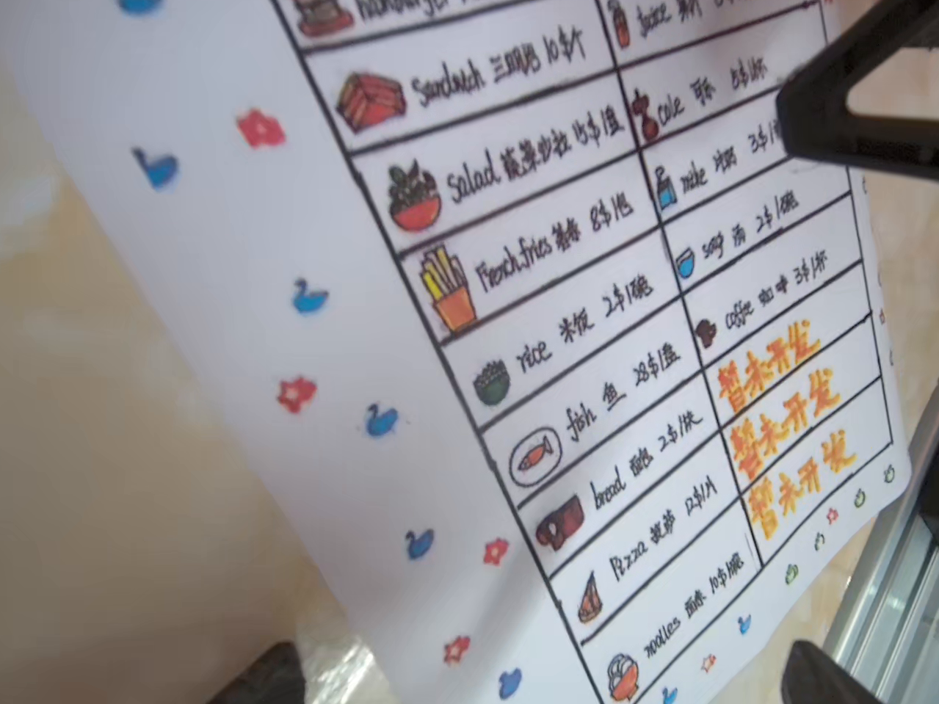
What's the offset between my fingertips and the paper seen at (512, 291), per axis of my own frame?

Looks like 0.7 centimetres left, 5.5 centimetres up and 4.8 centimetres forward.

